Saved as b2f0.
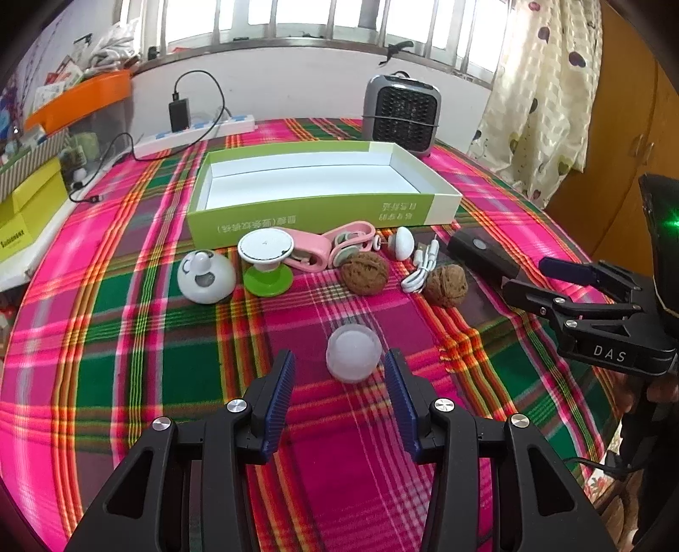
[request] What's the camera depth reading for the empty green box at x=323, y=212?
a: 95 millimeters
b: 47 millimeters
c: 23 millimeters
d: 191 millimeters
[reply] d: 191 millimeters
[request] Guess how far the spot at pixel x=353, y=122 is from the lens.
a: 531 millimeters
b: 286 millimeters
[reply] a: 531 millimeters
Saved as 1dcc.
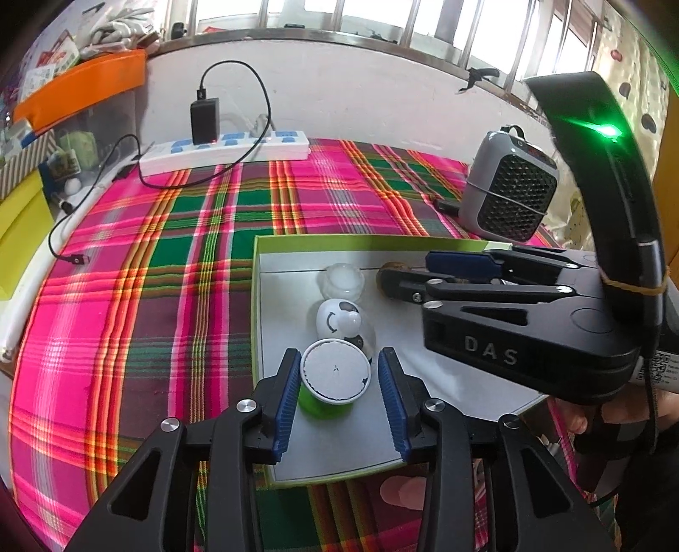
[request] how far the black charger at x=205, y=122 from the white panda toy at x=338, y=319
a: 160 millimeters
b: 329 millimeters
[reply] b: 329 millimeters
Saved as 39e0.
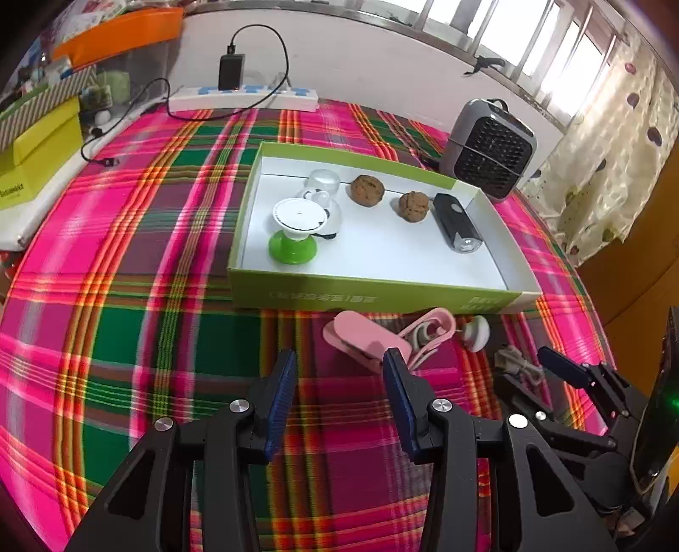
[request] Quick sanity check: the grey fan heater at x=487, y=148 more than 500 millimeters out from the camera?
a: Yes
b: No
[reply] b: No
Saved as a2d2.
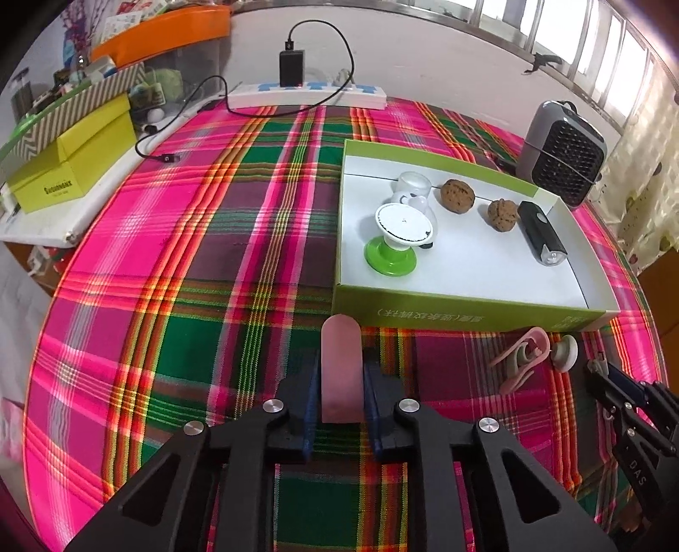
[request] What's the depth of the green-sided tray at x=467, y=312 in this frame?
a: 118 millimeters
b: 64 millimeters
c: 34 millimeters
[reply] a: 118 millimeters
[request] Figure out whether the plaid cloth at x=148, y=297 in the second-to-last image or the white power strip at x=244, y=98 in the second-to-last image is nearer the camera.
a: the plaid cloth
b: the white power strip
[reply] a: the plaid cloth
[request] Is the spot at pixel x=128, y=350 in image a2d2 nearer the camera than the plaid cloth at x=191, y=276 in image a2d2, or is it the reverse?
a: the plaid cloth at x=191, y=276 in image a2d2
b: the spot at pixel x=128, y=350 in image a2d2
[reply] b: the spot at pixel x=128, y=350 in image a2d2
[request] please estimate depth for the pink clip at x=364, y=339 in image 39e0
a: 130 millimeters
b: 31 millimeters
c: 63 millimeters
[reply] a: 130 millimeters
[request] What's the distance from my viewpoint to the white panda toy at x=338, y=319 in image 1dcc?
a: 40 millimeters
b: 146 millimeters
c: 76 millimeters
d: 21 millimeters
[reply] b: 146 millimeters
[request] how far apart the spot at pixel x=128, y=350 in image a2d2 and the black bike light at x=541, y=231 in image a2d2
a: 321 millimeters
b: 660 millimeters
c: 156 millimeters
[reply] a: 321 millimeters
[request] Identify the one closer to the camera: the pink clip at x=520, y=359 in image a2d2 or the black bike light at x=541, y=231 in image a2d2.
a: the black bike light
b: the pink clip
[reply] b: the pink clip
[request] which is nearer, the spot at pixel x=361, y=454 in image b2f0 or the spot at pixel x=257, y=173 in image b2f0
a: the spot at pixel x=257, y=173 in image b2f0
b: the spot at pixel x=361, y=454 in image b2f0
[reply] b: the spot at pixel x=361, y=454 in image b2f0
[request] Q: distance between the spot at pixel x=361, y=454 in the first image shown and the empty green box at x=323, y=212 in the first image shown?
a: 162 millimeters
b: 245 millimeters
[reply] a: 162 millimeters
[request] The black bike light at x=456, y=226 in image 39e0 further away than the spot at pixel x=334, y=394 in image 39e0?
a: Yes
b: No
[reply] a: Yes
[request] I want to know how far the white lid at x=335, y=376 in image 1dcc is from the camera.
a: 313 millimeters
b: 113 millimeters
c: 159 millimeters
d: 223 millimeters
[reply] b: 113 millimeters
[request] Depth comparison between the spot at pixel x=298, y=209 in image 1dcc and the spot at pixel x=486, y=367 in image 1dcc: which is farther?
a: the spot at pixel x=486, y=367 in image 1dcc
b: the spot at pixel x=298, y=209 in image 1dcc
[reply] b: the spot at pixel x=298, y=209 in image 1dcc
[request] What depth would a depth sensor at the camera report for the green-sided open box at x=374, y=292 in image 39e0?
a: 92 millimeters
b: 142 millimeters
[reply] b: 142 millimeters
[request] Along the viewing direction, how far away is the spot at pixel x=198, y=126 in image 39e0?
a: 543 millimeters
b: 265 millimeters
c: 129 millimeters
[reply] b: 265 millimeters
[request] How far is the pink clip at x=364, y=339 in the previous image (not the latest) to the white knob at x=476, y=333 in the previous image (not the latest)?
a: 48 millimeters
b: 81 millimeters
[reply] b: 81 millimeters
